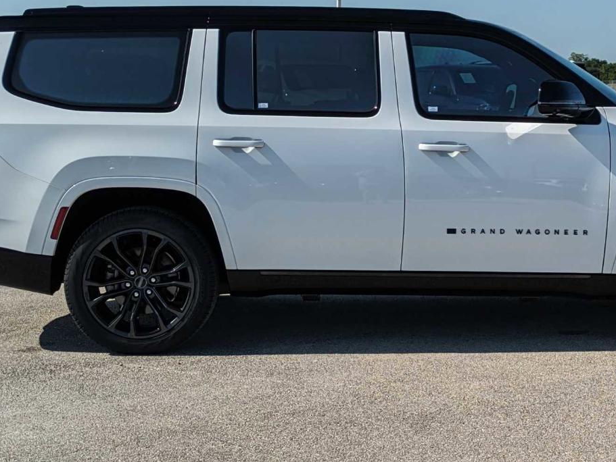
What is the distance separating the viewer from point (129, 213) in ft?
18.4

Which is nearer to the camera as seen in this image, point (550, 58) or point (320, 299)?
point (550, 58)

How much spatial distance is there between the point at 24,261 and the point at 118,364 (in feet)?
2.56

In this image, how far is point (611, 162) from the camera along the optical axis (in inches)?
212

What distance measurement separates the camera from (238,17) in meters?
5.59

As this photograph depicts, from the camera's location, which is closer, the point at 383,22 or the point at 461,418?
the point at 461,418

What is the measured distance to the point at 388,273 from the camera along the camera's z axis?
552 cm

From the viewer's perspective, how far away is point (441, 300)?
23.1ft

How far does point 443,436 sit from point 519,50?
92.6 inches

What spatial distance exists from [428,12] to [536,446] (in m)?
2.57

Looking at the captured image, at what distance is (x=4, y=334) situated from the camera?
247 inches

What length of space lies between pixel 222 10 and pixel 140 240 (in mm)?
1366

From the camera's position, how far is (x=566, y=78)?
5566mm

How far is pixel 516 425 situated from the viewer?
14.5 ft

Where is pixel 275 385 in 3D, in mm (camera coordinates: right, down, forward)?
(-158, 772, 5120)

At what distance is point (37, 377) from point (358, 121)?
215 cm

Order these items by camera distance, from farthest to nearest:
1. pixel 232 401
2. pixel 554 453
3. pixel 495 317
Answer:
pixel 495 317
pixel 232 401
pixel 554 453

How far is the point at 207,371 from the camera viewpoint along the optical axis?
5.39m

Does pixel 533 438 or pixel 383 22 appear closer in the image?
pixel 533 438

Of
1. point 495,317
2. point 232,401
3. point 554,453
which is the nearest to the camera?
point 554,453

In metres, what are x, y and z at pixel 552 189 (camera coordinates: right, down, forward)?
(1.34, -0.23, 5.39)

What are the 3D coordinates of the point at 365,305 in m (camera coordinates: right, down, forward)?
(0.40, 0.51, 6.87)

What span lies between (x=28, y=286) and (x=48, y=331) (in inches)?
25.8
